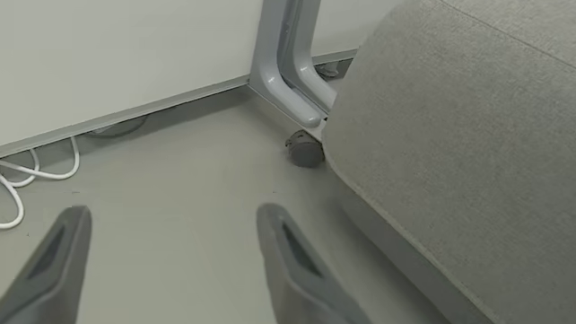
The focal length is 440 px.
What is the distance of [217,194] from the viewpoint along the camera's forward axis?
666mm

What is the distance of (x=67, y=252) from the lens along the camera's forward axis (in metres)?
0.08

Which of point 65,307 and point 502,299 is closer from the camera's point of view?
point 65,307

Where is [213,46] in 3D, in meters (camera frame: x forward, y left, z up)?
(0.688, 0.116, 0.182)

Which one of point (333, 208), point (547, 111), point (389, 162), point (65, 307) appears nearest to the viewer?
point (65, 307)

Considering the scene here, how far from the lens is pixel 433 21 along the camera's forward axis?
459 millimetres

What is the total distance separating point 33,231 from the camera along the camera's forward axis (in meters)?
0.54

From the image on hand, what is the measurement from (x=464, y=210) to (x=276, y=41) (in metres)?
0.44

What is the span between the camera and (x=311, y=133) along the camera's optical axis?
2.443ft

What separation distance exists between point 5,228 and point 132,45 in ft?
1.02

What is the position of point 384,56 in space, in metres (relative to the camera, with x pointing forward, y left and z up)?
(0.497, -0.098, 0.110)

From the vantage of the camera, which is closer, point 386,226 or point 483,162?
point 483,162

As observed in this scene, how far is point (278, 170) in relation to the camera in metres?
0.74

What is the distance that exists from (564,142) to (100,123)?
0.55 meters

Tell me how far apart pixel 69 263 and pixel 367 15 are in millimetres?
885

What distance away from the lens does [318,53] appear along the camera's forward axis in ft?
2.89

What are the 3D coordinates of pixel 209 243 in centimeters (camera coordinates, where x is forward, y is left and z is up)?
(59.6, 10.6, -11.3)

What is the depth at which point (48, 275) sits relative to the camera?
3.00 inches

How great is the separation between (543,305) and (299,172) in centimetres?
39.9

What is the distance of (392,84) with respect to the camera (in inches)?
19.07

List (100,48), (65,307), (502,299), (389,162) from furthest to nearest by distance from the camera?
(100,48)
(389,162)
(502,299)
(65,307)

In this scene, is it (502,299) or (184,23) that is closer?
(502,299)

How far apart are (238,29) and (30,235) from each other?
1.451 feet
